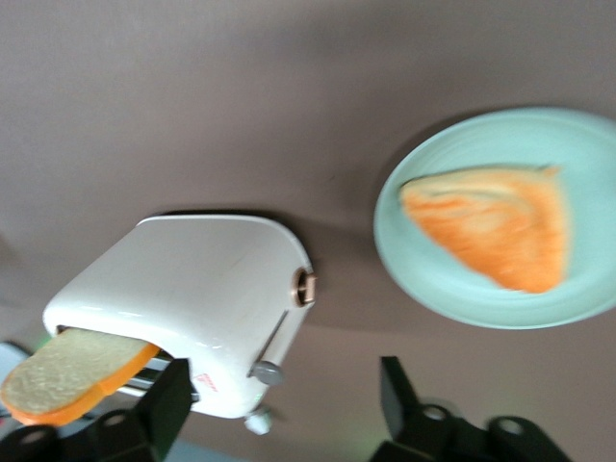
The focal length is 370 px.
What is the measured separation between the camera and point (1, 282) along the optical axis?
73.8 centimetres

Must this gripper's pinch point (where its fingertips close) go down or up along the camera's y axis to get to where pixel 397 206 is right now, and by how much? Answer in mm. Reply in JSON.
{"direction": "up", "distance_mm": 75}

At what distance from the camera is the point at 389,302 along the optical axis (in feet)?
1.33

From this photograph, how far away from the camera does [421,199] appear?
288mm

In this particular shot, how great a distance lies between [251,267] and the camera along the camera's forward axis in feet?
1.07

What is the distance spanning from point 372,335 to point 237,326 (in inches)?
8.18

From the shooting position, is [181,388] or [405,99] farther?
[405,99]

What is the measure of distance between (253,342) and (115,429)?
210 millimetres

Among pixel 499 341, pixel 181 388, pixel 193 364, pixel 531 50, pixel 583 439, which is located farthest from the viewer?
pixel 583 439

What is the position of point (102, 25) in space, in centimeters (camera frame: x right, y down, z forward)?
(-19.1, -18.8, 33.4)

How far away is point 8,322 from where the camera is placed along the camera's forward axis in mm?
860

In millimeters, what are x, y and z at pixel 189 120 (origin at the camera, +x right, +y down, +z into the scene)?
(-120, -108, 359)

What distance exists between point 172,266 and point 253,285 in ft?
0.26

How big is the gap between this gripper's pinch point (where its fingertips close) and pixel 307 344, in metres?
0.36

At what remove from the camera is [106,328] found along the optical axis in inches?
12.02

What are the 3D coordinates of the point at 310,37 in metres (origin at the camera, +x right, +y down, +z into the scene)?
(-0.001, -0.147, 0.278)

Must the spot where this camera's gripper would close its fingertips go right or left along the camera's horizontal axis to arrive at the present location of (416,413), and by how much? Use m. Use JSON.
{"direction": "right", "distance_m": 0.038}

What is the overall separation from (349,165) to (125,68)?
23.4 centimetres

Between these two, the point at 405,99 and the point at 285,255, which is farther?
the point at 285,255

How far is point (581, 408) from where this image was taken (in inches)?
15.49

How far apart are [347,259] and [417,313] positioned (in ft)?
0.32

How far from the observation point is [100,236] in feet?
1.72

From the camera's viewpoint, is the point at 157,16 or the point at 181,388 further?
the point at 157,16

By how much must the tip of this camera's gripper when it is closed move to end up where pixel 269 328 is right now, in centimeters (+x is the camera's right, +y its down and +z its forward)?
(-2.7, 3.1, 16.6)

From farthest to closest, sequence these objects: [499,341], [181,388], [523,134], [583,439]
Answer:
[583,439] > [499,341] > [523,134] > [181,388]

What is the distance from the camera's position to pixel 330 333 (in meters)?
0.47

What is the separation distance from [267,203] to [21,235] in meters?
0.48
